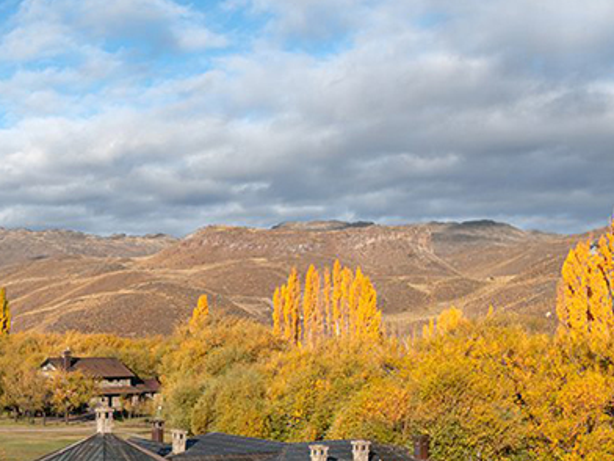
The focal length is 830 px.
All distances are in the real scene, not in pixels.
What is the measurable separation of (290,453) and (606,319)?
139 feet

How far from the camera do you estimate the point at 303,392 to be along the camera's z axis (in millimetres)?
70378

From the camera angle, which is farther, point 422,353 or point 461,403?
point 422,353

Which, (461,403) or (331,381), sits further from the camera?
(331,381)

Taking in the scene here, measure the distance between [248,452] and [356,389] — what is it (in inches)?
702

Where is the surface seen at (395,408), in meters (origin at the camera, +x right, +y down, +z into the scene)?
(6.44, 13.06, 61.20)

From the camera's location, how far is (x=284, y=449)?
54155 millimetres

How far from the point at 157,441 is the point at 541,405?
2732cm

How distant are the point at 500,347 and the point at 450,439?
10.5 meters

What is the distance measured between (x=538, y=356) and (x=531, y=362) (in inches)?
50.3

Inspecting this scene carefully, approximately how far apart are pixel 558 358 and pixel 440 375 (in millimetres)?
9187

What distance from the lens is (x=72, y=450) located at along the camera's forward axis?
47.7 m

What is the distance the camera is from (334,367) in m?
71.9

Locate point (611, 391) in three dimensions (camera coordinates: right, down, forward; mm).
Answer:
(20273, 10744, 56841)

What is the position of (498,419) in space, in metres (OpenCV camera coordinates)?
(13.04, 12.91, 57.53)

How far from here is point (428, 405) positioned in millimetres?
60684

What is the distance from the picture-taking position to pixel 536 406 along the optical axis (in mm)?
58613

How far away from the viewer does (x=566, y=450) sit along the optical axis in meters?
56.3

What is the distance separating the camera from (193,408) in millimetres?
78559

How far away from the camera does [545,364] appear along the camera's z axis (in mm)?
62851
